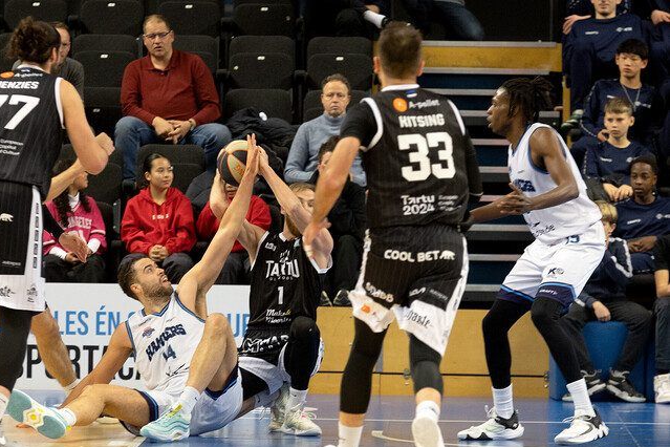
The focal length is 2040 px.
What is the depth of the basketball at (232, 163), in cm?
1163.8
